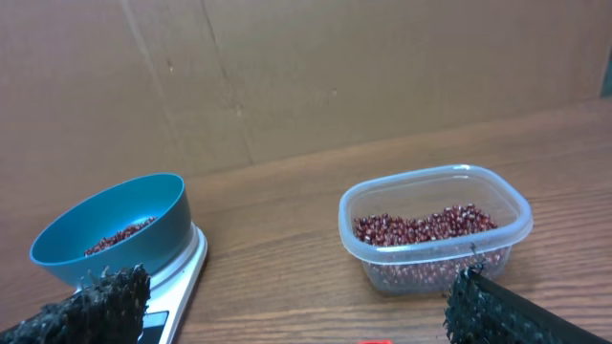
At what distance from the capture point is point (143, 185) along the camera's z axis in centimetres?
43.0

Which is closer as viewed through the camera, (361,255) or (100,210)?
(361,255)

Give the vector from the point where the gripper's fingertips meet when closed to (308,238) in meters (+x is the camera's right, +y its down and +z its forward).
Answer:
(0.006, 0.052, 0.303)

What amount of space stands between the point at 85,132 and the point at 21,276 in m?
0.296

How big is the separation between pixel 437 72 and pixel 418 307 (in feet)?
1.408

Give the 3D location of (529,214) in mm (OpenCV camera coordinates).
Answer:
(179, 35, 243)

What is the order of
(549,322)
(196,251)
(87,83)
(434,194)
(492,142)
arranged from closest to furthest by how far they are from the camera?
(549,322)
(434,194)
(196,251)
(492,142)
(87,83)

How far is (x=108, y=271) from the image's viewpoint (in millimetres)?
298

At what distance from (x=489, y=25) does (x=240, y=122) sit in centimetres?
47.1

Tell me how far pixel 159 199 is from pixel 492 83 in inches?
23.27

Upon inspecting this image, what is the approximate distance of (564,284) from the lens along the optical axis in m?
0.263

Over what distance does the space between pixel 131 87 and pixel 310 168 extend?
1.244ft

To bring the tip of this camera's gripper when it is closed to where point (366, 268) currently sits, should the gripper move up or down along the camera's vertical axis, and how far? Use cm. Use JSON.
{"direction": "down", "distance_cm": 5.3}

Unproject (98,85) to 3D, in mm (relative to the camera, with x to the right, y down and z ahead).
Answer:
(-398, -165, 596)

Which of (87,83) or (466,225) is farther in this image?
(87,83)

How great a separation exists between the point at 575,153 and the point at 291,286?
16.73 inches

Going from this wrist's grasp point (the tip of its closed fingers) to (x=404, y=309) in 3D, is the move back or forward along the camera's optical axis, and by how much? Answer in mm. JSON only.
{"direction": "forward", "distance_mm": 184}

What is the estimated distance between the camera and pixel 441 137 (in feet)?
1.847

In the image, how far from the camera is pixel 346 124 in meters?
0.605

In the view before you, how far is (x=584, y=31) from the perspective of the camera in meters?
0.511

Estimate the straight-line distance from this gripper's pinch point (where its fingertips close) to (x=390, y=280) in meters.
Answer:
0.204

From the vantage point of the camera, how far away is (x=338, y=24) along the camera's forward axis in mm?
529

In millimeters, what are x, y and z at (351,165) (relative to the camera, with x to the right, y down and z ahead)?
(84, -9, 546)

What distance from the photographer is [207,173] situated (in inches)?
26.24

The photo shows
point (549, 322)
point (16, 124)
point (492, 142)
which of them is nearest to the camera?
point (549, 322)

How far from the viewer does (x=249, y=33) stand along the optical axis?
1.784 ft

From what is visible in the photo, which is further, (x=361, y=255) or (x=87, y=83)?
(x=87, y=83)
